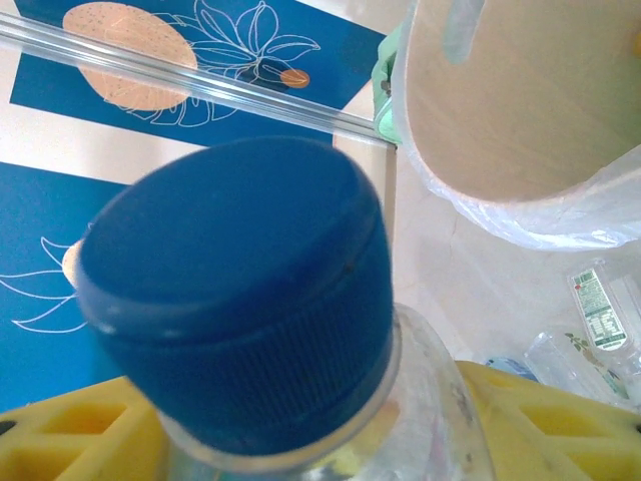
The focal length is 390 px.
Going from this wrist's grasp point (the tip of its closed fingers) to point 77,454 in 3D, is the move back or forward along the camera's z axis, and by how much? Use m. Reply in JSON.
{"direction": "back", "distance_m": 0.037}

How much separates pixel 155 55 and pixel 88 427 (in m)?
0.825

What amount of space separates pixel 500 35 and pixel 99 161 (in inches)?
26.91

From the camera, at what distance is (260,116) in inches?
33.58

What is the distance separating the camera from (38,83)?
700 mm

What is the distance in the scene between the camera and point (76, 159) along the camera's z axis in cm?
70.6

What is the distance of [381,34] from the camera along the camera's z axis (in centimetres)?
65.3

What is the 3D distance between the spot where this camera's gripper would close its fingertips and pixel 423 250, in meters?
0.682

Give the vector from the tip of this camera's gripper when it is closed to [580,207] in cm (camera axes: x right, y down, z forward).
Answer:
(10.5, -4.7, 6.5)

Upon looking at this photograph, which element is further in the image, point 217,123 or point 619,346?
point 217,123

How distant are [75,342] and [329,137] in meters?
0.649

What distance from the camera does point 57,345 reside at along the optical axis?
0.649 meters

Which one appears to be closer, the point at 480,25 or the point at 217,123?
the point at 480,25

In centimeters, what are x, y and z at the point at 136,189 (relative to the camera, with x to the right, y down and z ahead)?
(-3.0, -0.8, 6.6)

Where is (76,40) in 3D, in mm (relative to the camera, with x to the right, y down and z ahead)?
(-440, -364, 709)

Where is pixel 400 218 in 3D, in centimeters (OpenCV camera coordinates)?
(17.3, -4.6, 83.6)

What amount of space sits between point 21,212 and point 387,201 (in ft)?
2.329

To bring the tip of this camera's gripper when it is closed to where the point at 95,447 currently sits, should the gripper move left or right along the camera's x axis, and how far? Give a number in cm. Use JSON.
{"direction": "left", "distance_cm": 3.4}

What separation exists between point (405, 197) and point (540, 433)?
0.794 meters

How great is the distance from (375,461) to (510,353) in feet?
1.754

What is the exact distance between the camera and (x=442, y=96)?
303 millimetres

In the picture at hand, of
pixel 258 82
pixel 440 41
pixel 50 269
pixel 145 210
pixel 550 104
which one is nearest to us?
pixel 145 210

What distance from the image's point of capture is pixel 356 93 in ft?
2.707

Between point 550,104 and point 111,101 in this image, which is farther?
point 111,101

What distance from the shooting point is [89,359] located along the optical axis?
663 millimetres

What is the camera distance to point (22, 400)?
0.619 meters

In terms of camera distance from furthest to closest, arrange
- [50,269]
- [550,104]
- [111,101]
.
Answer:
[111,101]
[50,269]
[550,104]
